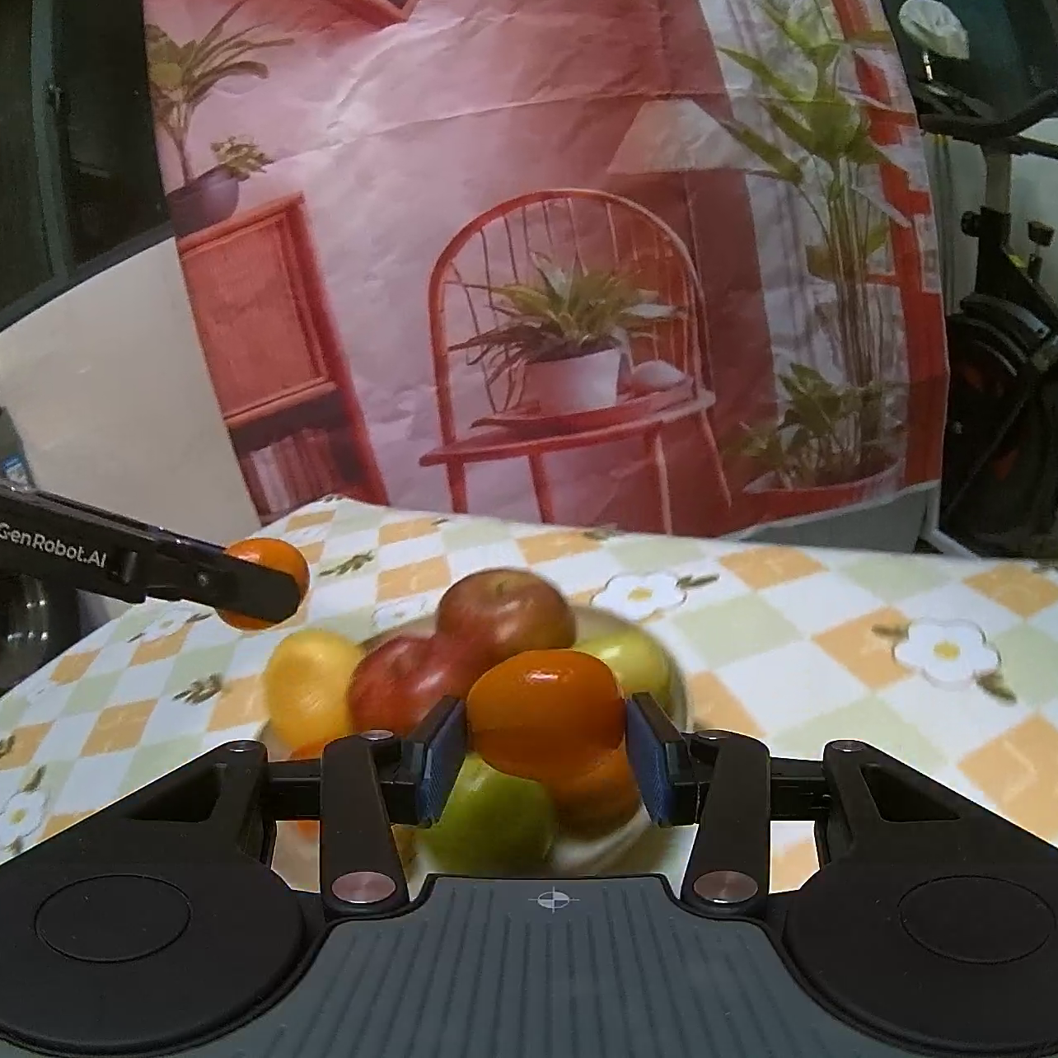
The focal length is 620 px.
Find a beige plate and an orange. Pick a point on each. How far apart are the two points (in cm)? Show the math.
Beige plate: at (297, 851), depth ≈ 20.2 cm
Orange: at (544, 713), depth ≈ 13.5 cm
Difference across the image ≈ 12.1 cm
Depth difference = 20.2 - 13.5 = 6.7 cm
Distance = sqrt(difference across the image^2 + depth difference^2) = sqrt(12.1^2 + 6.7^2) = 13.8 cm
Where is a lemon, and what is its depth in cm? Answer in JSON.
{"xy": [306, 676], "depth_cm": 24.8}
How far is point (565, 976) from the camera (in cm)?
4.4
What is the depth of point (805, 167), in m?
0.77
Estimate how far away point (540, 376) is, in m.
0.87
